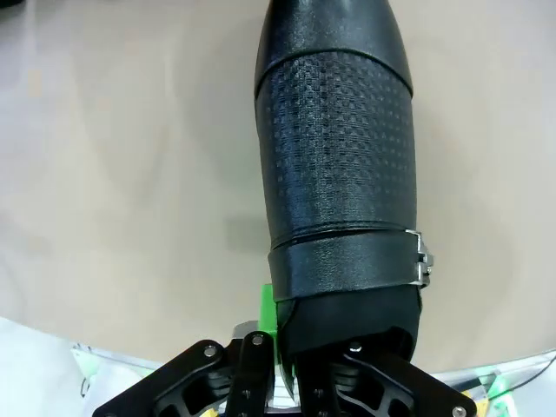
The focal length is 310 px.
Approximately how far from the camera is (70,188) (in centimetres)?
22.5

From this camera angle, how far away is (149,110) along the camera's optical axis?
7.70 inches

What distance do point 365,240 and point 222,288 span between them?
0.543 ft

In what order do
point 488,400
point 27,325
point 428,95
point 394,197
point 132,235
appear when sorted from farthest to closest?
point 488,400, point 27,325, point 132,235, point 428,95, point 394,197

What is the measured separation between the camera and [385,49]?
4.47 inches

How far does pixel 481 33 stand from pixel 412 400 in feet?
0.699

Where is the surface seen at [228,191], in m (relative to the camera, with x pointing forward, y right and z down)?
(0.212, -0.034, -0.016)

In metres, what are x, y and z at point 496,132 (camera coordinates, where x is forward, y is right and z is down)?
(0.176, 0.151, -0.057)

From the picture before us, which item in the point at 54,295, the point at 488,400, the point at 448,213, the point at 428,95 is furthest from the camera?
the point at 488,400

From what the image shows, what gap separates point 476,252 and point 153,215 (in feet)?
0.821

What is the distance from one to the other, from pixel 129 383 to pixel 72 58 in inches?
20.69

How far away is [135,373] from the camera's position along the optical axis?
49.3 cm

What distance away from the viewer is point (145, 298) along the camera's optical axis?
0.843 feet

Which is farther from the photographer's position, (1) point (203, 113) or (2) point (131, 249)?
(2) point (131, 249)

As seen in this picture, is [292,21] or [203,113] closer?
[292,21]

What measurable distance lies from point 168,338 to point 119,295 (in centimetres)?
6.2

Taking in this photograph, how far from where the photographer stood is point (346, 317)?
0.333 ft

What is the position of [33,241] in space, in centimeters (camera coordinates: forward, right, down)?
(25.2, -25.0, 2.7)

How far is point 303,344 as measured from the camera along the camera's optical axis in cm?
10.3

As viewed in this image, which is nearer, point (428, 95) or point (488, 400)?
point (428, 95)

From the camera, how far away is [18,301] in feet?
0.962

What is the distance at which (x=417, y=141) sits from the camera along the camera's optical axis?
0.186 m

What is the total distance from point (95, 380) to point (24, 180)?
444mm
